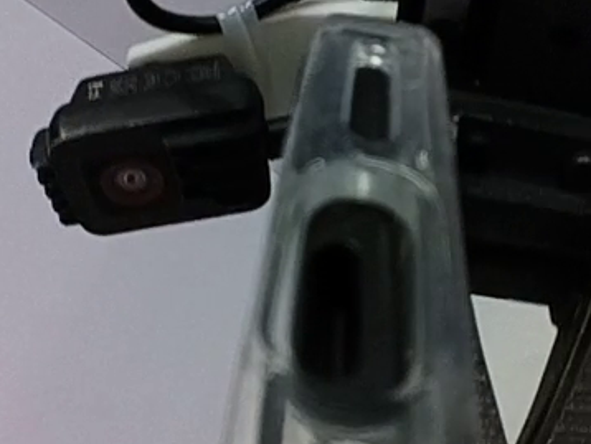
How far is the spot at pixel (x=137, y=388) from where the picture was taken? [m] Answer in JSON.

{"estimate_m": 0.618}

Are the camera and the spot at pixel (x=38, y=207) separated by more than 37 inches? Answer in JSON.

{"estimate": false}

